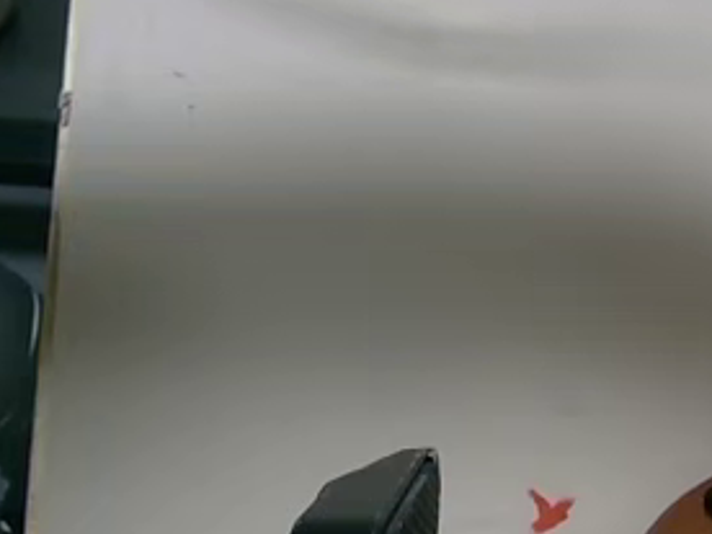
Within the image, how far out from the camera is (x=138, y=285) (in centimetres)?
29.4

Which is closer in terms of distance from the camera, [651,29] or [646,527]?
[646,527]

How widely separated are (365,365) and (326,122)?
7.8cm

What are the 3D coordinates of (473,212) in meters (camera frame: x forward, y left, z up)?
(0.309, -0.036, 0.016)

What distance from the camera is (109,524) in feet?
0.878

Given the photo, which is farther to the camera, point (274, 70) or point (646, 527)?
point (274, 70)

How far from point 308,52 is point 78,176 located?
7.8 centimetres

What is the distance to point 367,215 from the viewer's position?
0.307 metres

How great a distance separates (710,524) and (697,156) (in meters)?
0.121

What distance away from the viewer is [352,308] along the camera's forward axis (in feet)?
0.966

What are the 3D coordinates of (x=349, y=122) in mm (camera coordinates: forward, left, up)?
(319, 1, 43)

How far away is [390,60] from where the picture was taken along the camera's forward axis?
329mm

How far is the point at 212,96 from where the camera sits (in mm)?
319

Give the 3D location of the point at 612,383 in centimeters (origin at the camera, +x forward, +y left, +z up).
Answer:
(28.9, -7.4, -3.4)

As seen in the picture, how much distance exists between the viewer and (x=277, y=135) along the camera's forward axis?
0.315 metres

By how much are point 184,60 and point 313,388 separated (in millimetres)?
110

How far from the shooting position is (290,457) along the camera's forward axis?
276 mm

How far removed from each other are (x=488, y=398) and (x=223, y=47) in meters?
0.134

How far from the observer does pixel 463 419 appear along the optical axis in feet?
0.927

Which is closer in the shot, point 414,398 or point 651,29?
point 414,398

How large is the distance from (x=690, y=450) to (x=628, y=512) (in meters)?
0.027
